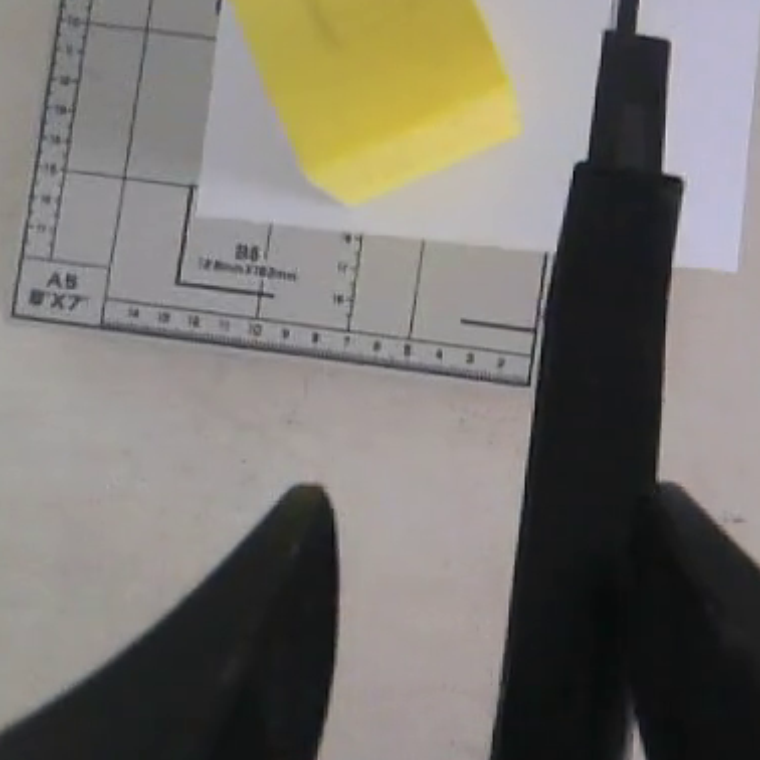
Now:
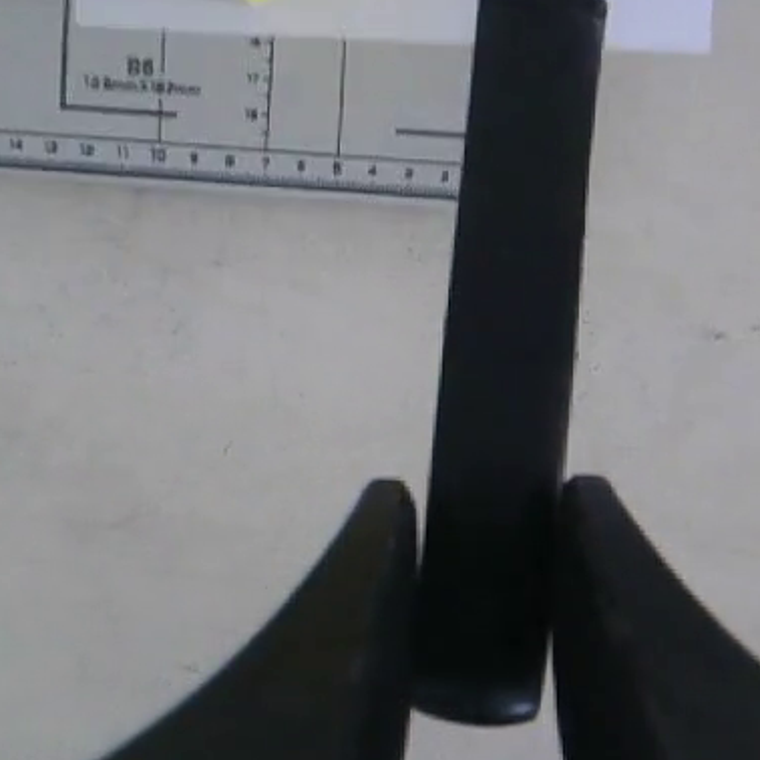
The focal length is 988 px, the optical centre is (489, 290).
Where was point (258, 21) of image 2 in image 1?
[351, 220]
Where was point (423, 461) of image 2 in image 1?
[461, 620]
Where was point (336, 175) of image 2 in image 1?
[406, 356]
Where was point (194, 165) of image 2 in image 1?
[284, 340]
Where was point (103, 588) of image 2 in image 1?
hidden
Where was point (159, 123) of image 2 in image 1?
[259, 302]
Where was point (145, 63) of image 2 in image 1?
[252, 250]
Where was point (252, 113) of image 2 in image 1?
[338, 298]
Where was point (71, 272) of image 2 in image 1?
[158, 422]
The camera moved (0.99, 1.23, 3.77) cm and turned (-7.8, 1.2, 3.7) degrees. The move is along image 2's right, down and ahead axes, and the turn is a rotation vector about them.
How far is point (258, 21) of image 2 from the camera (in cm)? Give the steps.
Match in image 1: (351, 220)
Lens distortion: small
Without the rotation = (351, 220) rotated by (7.8, -1.2, -3.7) degrees = (318, 92)
Parallax in y = 92 - 21 = 71 px
Pixels from centre = 92 - 290 = -198 px
Depth = (focal length · move down - pixels from centre · move ahead) / parallax = (988 · 1.23 - (-198) · 3.77) / 71 = (1215.24 - (-746.46)) / 71 = 1961.7 / 71 = 27.6 cm
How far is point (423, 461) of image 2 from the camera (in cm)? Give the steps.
Match in image 1: (461, 620)
Lens distortion: small
Without the rotation = (461, 620) rotated by (7.8, -1.2, -3.7) degrees = (458, 478)
Parallax in x = 458 - 423 = 35 px
Pixels from centre = 458 - 489 = -31 px
Depth = (focal length · move right - pixels from centre · move ahead) / parallax = (988 · 0.99 - (-31) · 3.77) / 35 = (978.12 - (-116.87)) / 35 = 1094.99 / 35 = 31.3 cm
